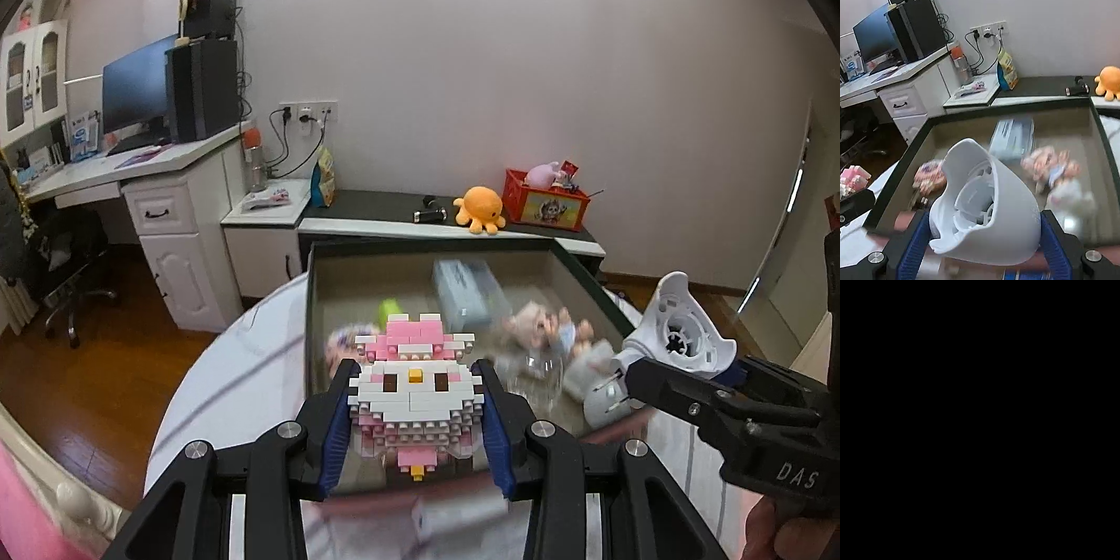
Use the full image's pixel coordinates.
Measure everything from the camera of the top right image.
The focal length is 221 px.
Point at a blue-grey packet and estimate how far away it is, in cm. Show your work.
Position in the image: (1014, 135)
Edges: (990, 140), (1033, 140)
Apparent size = 1033 - 990 = 43 px
True size: about 6.1 cm
Depth = focal length * true size / apparent size = 221 * 6.1 / 43 = 31.4 cm
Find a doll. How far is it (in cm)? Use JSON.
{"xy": [1053, 165], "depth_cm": 23.9}
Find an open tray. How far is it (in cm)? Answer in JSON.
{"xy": [1111, 165], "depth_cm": 19.9}
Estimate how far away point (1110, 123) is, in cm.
31.8
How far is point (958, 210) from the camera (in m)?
0.100
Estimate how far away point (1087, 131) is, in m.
0.313
